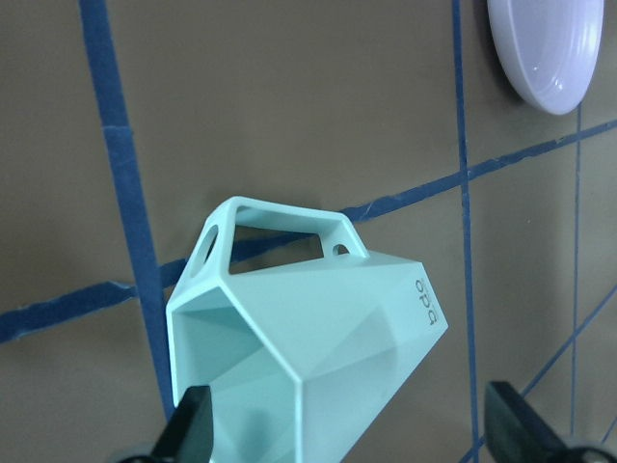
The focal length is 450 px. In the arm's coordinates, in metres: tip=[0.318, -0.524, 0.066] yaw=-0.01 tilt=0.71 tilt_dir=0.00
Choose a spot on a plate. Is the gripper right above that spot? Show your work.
Plate: pixel (547, 39)
Spot straight below the gripper: (345, 393)
Offset right in the picture ≈ 0.321 m
Offset up in the picture ≈ 0.200 m
Picture right, in the arm's axes = (cos(yaw), sin(yaw)) = (cos(-0.01), sin(-0.01)) = (1.000, -0.010)
Picture up, in the arm's axes = (-sin(yaw), cos(yaw)) = (0.010, 1.000)
Move = offset right × picture right + offset up × picture up = 0.321 × (1.000, -0.010) + 0.200 × (0.010, 1.000) = (0.323, 0.197) m
Target = tip + move = (0.318, -0.524) + (0.323, 0.197) = (0.641, -0.327) m
Distance to move = √(0.323² + 0.197²) = 0.378 m
Lined up (within 0.02 m)? 0.378 ≥ 0.02, so no
